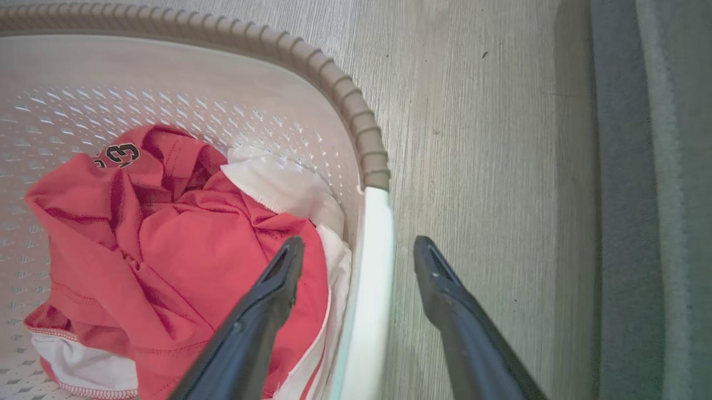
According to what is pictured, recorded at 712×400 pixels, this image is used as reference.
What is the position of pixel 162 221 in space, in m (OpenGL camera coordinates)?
(-0.132, -0.017, -0.185)

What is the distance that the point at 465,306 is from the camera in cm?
7.5

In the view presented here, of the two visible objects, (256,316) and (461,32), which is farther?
(461,32)

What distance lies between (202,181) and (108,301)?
0.096 metres

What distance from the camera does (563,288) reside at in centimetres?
21.8

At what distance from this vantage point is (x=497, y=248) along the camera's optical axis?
231mm

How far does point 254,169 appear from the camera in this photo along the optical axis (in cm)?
17.9

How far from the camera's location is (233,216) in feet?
0.633

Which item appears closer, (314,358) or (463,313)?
(463,313)

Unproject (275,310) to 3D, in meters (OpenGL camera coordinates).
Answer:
(-0.024, -0.033, -0.080)

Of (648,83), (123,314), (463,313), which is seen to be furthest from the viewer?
(123,314)

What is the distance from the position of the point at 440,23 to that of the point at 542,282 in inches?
10.49

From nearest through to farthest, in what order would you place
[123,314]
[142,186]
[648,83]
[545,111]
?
[648,83] < [123,314] < [142,186] < [545,111]

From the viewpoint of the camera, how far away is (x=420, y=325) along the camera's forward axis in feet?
0.744

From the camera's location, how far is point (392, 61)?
0.917 ft

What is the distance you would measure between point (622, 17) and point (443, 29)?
0.528ft

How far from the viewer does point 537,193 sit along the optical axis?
23.6 cm

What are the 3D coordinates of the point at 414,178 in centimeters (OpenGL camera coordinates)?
(5.5, 1.7, -25.3)

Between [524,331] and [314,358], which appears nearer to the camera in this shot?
[314,358]

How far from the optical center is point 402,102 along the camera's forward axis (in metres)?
0.269

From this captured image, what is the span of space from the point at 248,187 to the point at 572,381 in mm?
281

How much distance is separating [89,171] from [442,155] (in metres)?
0.267

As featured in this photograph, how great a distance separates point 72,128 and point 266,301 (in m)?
0.230
